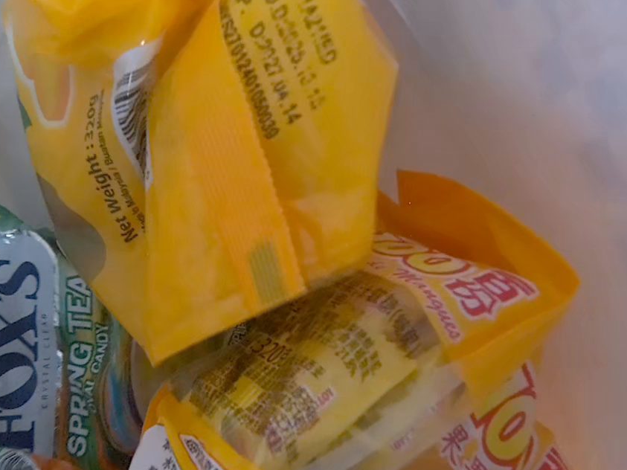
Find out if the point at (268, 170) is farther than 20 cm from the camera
No.
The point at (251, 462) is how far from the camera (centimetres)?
I'd estimate 9.1 cm.
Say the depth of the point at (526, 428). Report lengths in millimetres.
152 mm, roughly.
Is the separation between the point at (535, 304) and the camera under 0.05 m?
No.
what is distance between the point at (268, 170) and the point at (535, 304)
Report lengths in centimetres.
Looks like 7.9 cm.
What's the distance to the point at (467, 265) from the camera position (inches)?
5.5 in from the camera.
